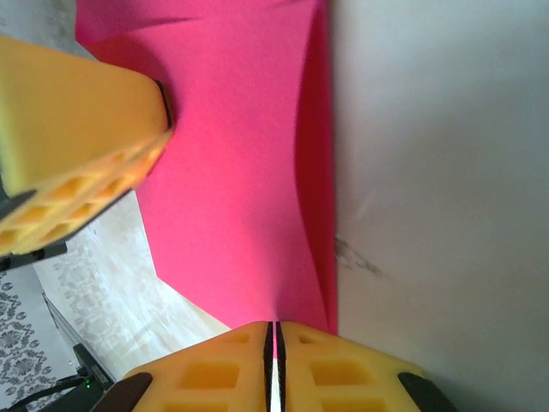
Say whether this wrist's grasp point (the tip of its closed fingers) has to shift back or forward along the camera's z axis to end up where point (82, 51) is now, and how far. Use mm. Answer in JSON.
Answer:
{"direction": "forward", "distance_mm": 32}

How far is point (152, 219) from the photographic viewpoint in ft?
0.417

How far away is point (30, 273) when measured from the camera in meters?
0.583

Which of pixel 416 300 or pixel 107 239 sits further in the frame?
pixel 107 239

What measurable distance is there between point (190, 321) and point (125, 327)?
0.118 meters

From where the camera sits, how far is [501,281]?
0.162 ft

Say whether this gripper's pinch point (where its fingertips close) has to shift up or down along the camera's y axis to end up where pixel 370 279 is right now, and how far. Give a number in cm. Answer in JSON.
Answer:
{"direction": "up", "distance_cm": 2.2}

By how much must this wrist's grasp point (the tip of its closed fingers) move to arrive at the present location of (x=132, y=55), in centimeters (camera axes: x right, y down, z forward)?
(-4.1, -7.9, 0.2)

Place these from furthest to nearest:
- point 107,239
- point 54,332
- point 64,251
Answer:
point 54,332 → point 107,239 → point 64,251

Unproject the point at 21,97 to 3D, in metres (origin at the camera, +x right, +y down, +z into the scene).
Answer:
(-0.051, -0.022, 0.067)

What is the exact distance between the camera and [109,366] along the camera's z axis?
1.130 ft

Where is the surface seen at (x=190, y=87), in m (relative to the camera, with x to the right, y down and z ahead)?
(-0.020, -0.030, 0.082)

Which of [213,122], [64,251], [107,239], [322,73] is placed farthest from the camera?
[107,239]

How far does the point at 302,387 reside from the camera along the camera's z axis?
0.194 ft

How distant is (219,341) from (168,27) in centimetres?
7.5

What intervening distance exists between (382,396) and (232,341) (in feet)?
0.114

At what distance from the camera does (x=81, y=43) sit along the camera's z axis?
0.115 metres

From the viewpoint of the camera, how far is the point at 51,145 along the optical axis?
0.070 meters

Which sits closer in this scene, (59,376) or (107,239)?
(107,239)

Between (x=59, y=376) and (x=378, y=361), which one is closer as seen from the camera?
(x=378, y=361)

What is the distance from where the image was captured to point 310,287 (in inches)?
3.03

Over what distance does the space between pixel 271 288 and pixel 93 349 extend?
38.8 centimetres

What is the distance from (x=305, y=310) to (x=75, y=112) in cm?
6.9

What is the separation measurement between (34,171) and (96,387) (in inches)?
15.91

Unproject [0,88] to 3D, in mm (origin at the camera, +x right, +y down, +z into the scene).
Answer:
(-53, -23, 65)

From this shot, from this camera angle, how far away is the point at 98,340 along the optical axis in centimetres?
33.7

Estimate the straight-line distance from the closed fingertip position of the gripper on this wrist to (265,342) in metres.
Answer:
0.015
